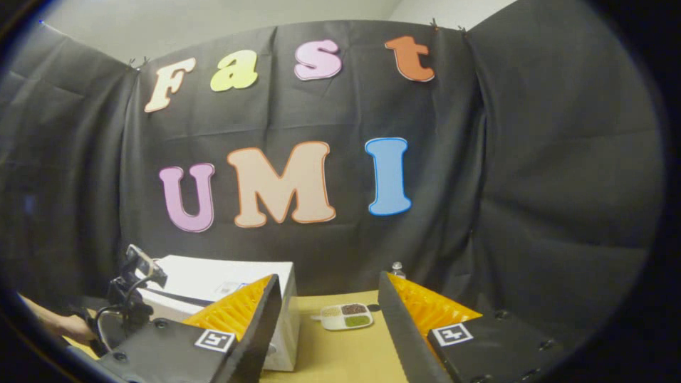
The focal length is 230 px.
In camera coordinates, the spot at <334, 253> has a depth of 0.795 m.
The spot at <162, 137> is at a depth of 0.739 m.
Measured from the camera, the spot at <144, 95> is 0.715 m away.
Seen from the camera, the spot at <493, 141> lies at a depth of 0.710 m.
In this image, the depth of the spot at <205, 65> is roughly 0.751 m.
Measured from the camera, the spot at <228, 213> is 0.772 m away.
